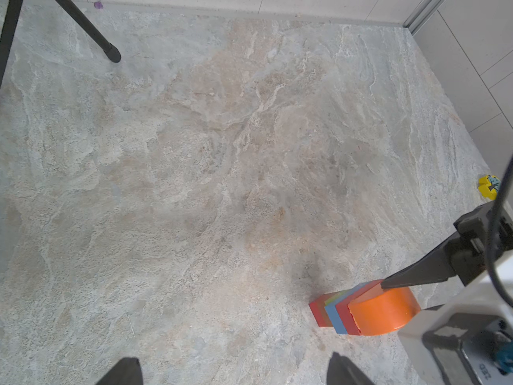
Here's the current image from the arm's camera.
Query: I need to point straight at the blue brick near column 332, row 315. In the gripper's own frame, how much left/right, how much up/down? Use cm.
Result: right by 11.3 centimeters / down by 14.9 centimeters
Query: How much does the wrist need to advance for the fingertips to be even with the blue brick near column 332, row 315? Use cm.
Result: 16.5 centimeters
